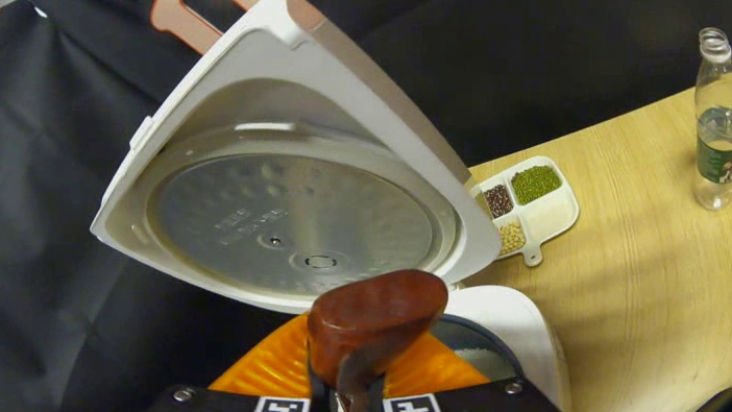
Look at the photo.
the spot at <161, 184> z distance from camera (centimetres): 14.1
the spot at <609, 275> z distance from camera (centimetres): 30.2
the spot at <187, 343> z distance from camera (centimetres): 79.3
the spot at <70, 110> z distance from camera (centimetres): 58.6
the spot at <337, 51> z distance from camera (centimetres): 8.7
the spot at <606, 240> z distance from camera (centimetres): 33.2
